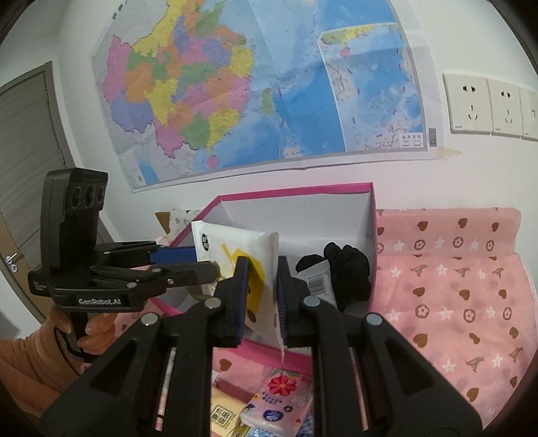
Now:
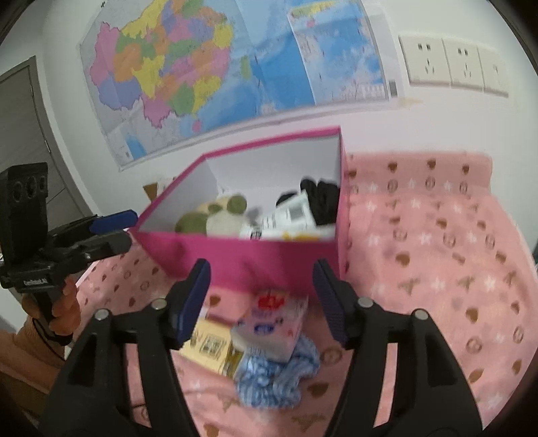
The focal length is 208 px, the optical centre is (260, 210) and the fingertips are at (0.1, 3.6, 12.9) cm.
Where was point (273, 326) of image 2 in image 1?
[282, 413]
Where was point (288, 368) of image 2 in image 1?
out of view
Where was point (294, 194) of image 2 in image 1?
[315, 262]
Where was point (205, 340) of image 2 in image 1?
[215, 409]
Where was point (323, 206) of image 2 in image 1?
[347, 280]
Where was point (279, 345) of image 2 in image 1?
[286, 430]
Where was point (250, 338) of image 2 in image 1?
[259, 422]
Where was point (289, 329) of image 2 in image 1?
[297, 418]
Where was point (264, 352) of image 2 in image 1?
[271, 432]
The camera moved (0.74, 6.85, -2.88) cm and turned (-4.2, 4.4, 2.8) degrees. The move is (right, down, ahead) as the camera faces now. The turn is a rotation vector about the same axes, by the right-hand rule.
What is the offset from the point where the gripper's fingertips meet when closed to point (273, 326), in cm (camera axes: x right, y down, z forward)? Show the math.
Same point in image 1: (282, 413)
Lens distortion: too large to triangulate
Estimated depth ≈ 15.4 cm
Right of the camera ≈ 1.0 cm
Down from the camera ≈ 9.7 cm
From the fingertips = (right, down, depth) − fingertips = (1.0, 9.7, 15.4) − (0.1, 3.6, 12.9) = (0.9, 6.1, 2.5) cm
Would closing now pinch that exact spot? no
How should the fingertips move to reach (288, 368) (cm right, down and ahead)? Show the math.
Same point in image 1: out of view, so can't triangulate
Estimated depth ≈ 13.2 cm
Right of the camera ≈ 2.3 cm
Down from the camera ≈ 12.9 cm
From the fingertips = (right, down, depth) − fingertips = (2.3, 12.9, 13.2) − (0.1, 3.6, 12.9) = (2.2, 9.3, 0.3) cm
Would closing now pinch that exact spot? no
